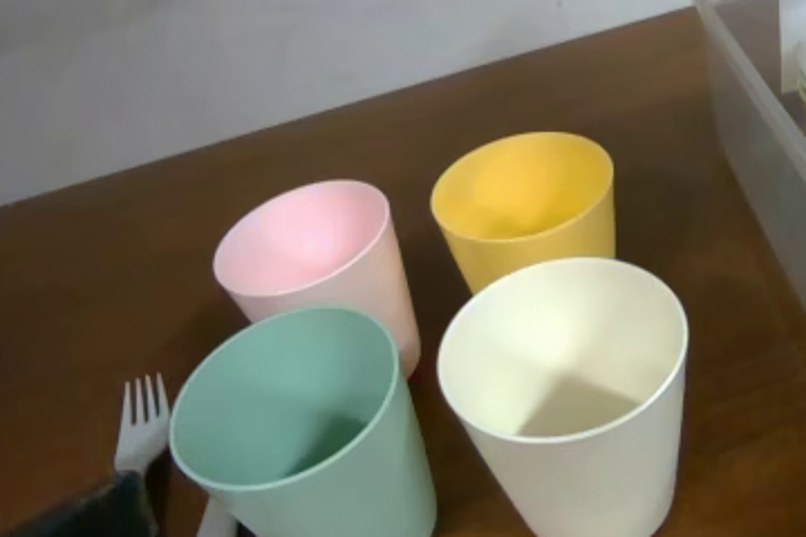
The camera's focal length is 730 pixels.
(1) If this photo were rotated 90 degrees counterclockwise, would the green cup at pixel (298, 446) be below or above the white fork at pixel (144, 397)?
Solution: above
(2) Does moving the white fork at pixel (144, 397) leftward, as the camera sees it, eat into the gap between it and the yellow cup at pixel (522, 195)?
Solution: no
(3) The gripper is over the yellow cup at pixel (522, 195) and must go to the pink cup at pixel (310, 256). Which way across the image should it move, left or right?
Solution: left
